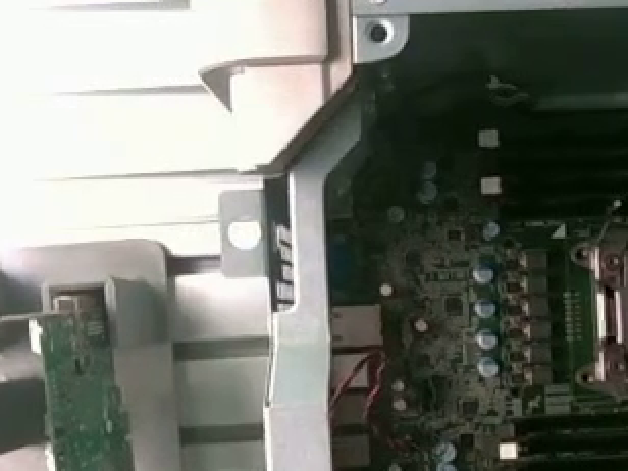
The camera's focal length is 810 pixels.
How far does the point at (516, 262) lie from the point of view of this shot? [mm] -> About 351 millimetres.
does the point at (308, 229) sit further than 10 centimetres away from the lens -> yes
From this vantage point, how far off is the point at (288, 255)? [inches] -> Estimated at 9.0 inches.
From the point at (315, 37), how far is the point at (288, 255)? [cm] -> About 5.8 centimetres.
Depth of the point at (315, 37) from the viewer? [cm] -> Roughly 21.8 centimetres from the viewpoint.
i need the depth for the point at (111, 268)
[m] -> Roughly 0.390 metres from the viewpoint.
